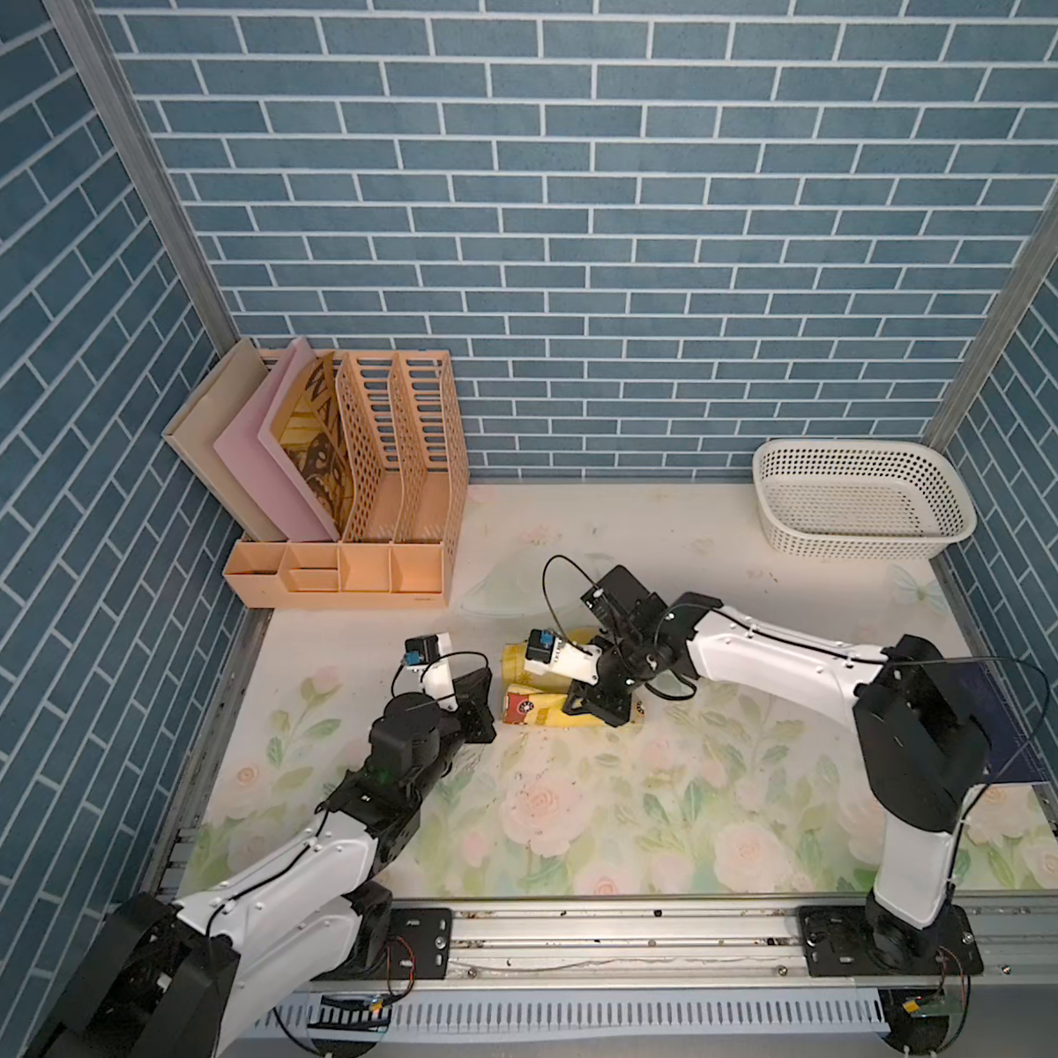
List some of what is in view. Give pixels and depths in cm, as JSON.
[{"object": "pink board", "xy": [248, 443], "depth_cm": 92.2}, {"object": "yellow black patterned book", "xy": [311, 427], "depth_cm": 100.6}, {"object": "white perforated plastic basket", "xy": [819, 502], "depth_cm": 120.0}, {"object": "orange plastic file organizer", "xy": [403, 541], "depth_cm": 108.3}, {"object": "beige board", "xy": [194, 433], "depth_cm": 88.3}]
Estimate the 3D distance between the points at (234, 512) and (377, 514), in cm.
25.6
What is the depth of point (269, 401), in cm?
91.8
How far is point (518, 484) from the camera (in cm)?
127.3
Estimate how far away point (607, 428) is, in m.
1.173
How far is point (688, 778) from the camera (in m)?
0.878
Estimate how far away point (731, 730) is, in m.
0.924
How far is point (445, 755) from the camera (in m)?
0.726
